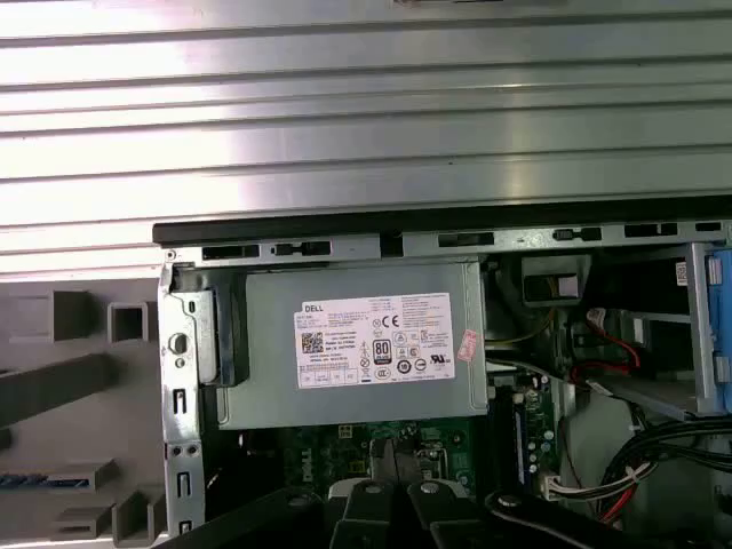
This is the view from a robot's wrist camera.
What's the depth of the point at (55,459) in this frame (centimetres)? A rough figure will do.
36
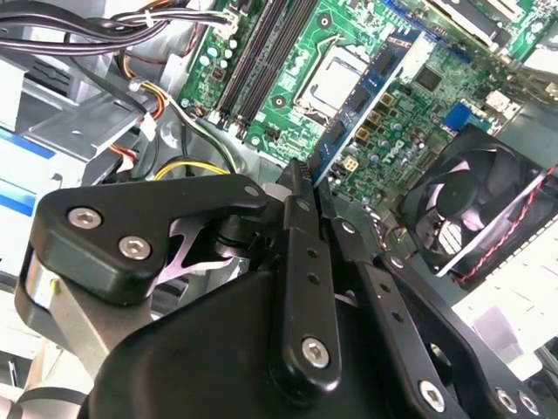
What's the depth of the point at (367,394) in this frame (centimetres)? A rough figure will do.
7
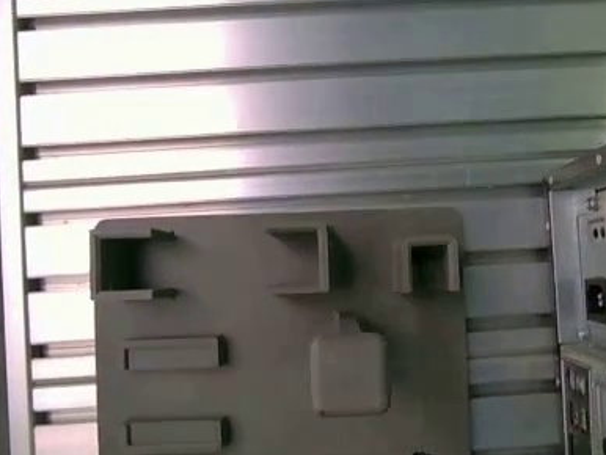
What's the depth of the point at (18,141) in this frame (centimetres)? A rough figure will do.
39
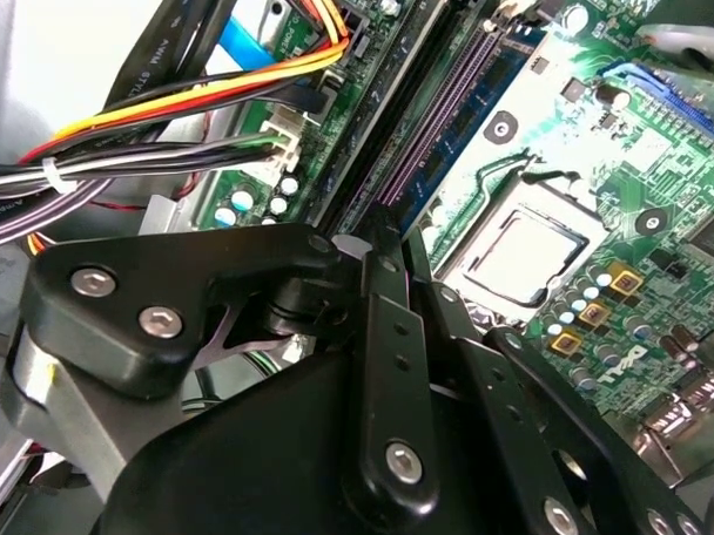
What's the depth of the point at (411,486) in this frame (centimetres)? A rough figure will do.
6
